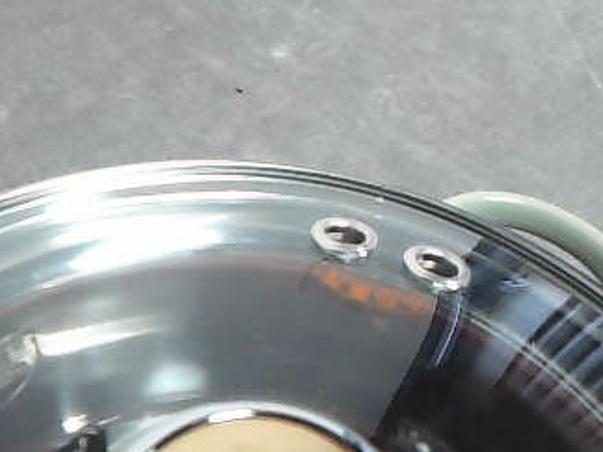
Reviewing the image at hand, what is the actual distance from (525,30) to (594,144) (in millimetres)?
96

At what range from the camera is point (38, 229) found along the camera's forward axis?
183 mm

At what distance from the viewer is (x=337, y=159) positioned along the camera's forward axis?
0.434m

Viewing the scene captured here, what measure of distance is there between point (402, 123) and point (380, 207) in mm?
268

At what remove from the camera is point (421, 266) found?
0.611 ft

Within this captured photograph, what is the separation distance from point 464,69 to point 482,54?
0.019 m

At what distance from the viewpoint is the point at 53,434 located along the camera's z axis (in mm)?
175

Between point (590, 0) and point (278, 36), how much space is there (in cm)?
19.9

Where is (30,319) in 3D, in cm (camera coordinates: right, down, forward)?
(-5.8, 2.0, 17.7)

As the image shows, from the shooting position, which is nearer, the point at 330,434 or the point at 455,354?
the point at 330,434

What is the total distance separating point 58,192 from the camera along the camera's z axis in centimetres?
18.8

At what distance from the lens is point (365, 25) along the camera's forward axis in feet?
1.670

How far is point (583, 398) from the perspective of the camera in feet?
0.569

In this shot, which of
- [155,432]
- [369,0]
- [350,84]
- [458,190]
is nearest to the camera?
[155,432]

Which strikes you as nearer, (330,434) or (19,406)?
(330,434)

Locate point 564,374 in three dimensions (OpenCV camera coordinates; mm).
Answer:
(54, 31, 176)

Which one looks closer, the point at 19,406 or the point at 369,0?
the point at 19,406

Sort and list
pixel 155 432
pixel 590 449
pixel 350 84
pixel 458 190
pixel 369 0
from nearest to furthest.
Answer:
pixel 155 432
pixel 590 449
pixel 458 190
pixel 350 84
pixel 369 0

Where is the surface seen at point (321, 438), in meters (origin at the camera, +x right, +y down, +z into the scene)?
(0.003, 0.028, 0.109)

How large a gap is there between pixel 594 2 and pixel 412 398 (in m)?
0.429

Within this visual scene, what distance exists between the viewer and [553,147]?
0.454 metres

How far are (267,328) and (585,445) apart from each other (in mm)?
69

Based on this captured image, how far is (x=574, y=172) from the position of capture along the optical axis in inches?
17.45
